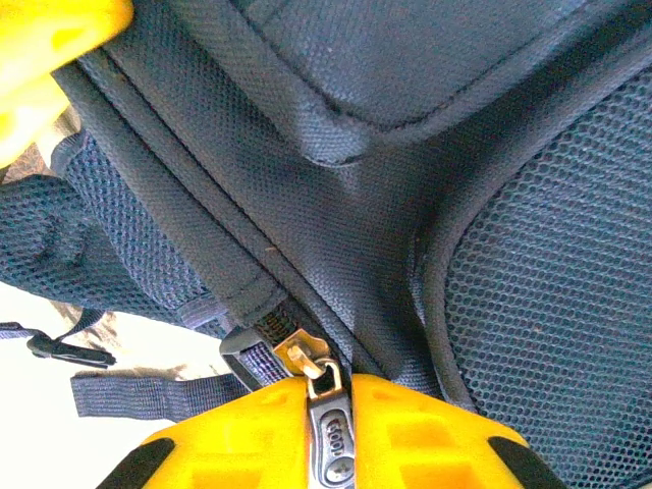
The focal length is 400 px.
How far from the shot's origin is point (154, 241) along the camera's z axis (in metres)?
0.12

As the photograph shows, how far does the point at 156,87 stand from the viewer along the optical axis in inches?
2.91

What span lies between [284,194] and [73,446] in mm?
236

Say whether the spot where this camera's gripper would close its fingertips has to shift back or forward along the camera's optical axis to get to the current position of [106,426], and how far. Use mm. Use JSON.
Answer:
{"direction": "forward", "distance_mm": 129}

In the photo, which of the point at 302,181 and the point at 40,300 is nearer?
the point at 302,181

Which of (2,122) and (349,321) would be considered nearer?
(2,122)

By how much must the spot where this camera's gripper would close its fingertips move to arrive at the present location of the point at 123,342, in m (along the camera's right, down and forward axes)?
(-0.110, 0.017, 0.119)

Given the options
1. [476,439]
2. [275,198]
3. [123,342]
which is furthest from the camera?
[123,342]

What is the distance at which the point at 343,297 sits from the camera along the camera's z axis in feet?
0.30

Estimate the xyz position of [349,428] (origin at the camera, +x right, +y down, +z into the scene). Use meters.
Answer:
(0.005, 0.040, 0.086)

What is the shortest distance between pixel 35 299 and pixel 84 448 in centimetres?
9.1

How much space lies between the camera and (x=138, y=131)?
7.7 centimetres

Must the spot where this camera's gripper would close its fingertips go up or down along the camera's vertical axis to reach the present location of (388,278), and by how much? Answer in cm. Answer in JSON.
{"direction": "up", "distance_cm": 2.7}

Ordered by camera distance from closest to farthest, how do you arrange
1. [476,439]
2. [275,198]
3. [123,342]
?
1. [476,439]
2. [275,198]
3. [123,342]

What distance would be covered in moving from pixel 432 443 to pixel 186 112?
0.07m

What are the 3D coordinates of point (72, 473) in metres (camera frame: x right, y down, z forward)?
(-0.149, 0.134, 0.231)

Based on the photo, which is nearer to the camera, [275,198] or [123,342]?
[275,198]

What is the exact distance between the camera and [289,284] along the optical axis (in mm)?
87

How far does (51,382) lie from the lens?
8.71 inches

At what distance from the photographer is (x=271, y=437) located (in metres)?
0.07

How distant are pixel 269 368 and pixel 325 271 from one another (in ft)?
0.11

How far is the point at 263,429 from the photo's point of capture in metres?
0.07

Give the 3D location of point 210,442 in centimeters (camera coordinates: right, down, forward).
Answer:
(-2.0, 3.3, 6.6)

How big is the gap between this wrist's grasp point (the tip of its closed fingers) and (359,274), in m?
0.03

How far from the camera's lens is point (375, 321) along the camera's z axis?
0.10m
